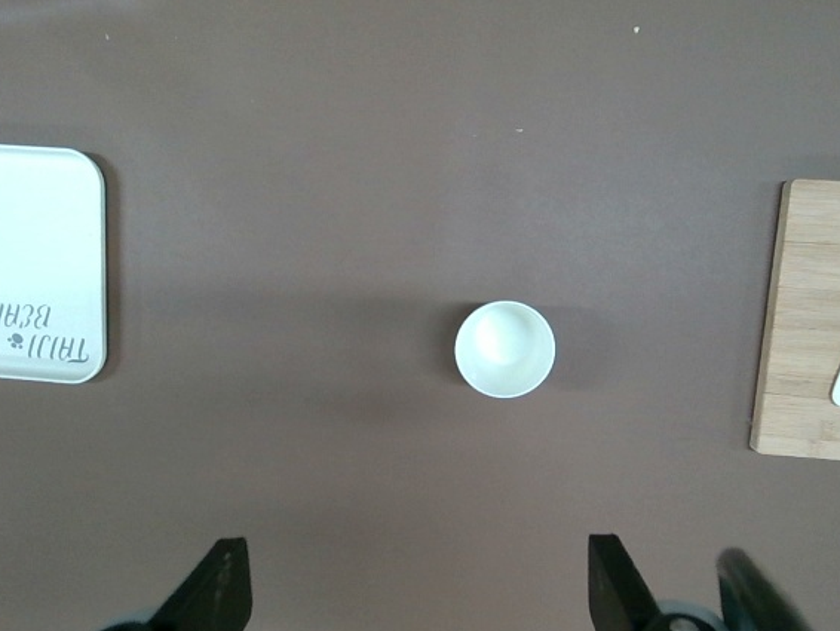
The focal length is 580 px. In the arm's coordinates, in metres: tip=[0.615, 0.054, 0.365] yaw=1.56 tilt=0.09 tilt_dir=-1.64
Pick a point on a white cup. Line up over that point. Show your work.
White cup: pixel (503, 340)
Going straight down, the gripper lands at: (475, 363)
Error right in the picture: about 0.024 m
Error up in the picture: about 0.014 m
Picture right, in the arm's axes = (cos(yaw), sin(yaw)) = (cos(1.56), sin(1.56)) = (0.011, 1.000)
Picture up, in the arm's axes = (-sin(yaw), cos(yaw)) = (-1.000, 0.011)
Move = error right * picture right + error up * picture up = 0.024 * (0.011, 1.000) + 0.014 * (-1.000, 0.011) = (-0.014, 0.024) m
Goal = tip + move = (0.615, 0.054) + (-0.014, 0.024) = (0.601, 0.078) m
Length of the move = sqrt((-0.014)^2 + 0.024^2) = 0.028 m
Lined up already (within 0.02 m)? 0.028 >= 0.02, so no
